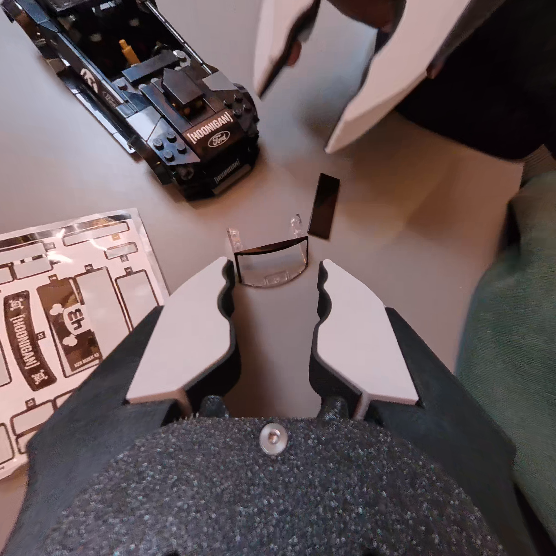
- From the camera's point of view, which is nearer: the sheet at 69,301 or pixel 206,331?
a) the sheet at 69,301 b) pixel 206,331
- b)
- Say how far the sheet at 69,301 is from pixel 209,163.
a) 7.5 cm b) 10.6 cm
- b)
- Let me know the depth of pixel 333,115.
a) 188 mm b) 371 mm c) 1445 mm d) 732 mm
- a)
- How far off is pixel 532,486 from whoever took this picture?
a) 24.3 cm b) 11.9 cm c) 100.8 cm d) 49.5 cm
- b)
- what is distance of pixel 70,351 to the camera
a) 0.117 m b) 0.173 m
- a)
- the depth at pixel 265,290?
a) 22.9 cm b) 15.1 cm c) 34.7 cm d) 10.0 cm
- b)
